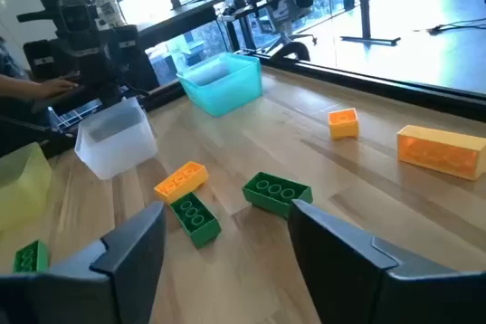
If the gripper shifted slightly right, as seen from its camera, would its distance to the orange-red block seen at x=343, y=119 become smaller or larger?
Smaller

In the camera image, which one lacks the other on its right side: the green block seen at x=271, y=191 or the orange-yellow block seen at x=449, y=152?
The orange-yellow block

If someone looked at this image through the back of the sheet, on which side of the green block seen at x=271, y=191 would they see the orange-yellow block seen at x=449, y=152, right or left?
Left

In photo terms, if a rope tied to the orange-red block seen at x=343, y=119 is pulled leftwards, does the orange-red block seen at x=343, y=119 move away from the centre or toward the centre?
Toward the centre

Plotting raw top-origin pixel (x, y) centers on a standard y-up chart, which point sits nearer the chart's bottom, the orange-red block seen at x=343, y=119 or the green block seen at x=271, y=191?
The orange-red block

